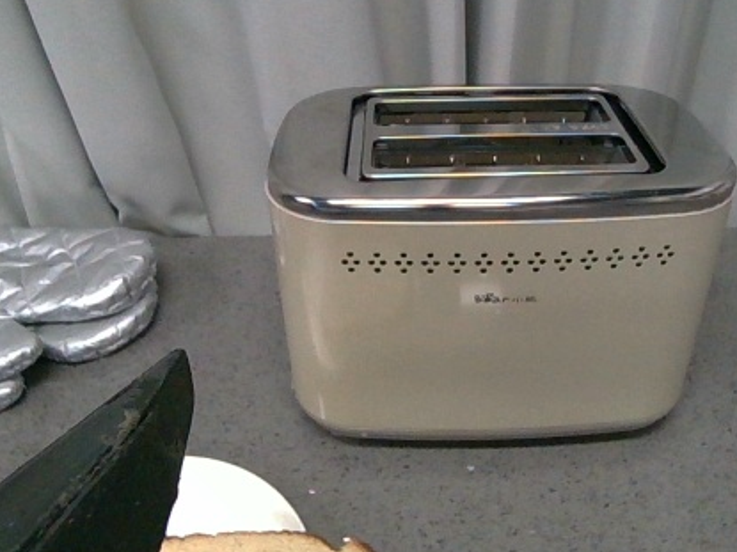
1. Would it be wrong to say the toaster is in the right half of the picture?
No
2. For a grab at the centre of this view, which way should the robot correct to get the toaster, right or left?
Right
